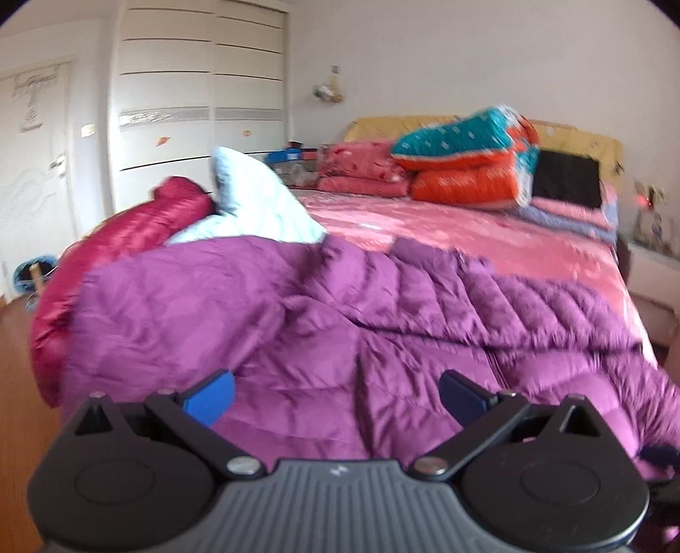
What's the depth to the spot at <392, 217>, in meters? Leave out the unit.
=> 1.100
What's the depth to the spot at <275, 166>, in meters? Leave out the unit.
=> 2.528
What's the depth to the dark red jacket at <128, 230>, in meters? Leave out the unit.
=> 0.325
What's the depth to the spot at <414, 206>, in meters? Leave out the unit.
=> 1.362
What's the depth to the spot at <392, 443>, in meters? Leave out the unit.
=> 0.198
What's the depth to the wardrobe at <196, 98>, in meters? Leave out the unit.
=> 1.904
